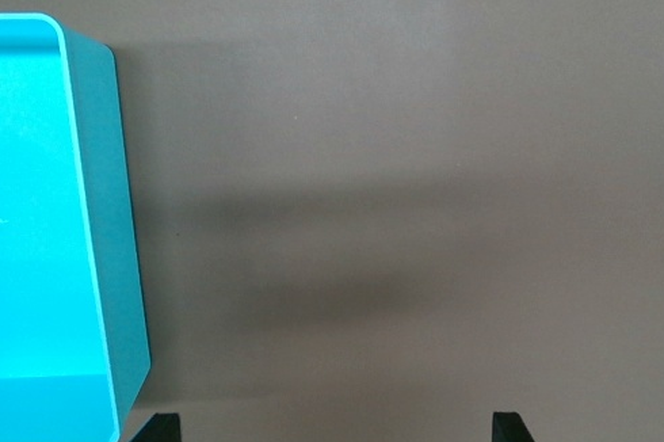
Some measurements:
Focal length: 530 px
### Is the cyan bin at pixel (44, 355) positioned less than 95 centimetres from the arm's fingertips?
yes

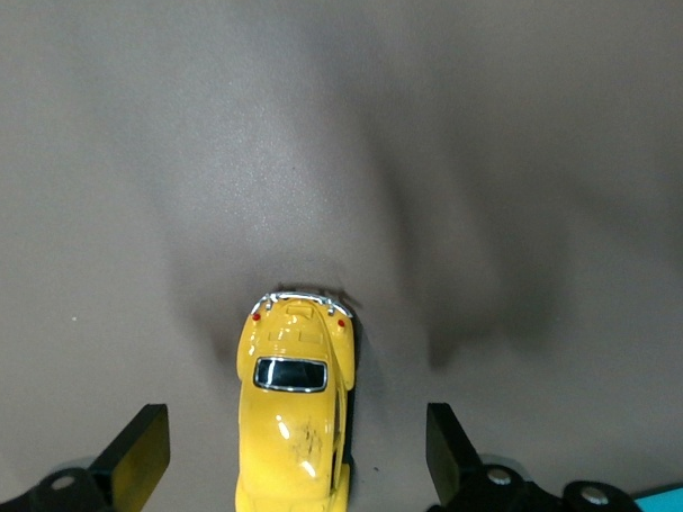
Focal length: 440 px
### Is the yellow beetle car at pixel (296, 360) positioned less than 6 centimetres from the arm's fingertips?
yes

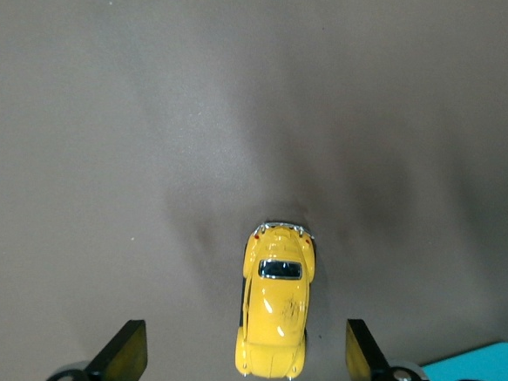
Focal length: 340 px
### Is the yellow beetle car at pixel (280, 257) positioned less than 2 centimetres from the arm's fingertips?
no

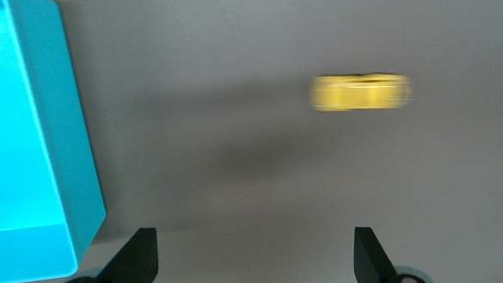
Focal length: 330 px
### Is the yellow beetle car positioned less than 63 centimetres from the arm's fingertips?
yes

